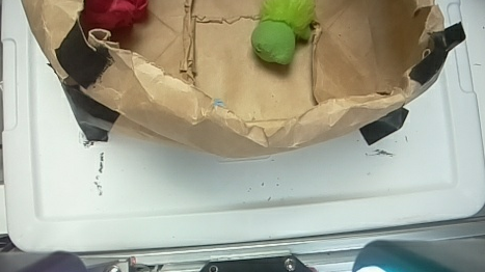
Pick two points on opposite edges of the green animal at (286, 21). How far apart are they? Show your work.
Physical size ~ 4.2 cm
Edges: (261, 13), (309, 29)
Apparent size = sqrt((309 - 261)**2 + (29 - 13)**2) = 51 px
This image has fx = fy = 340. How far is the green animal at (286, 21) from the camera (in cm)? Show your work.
Distance = focal length * physical size / apparent size = 340 * 4.2 / 51 = 28.0 cm
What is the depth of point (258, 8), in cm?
30.0
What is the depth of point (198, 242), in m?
0.284
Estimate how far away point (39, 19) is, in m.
0.189
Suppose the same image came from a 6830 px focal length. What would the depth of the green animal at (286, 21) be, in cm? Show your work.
Distance = focal length * physical size / apparent size = 6830 * 4.2 / 51 = 562.5 cm
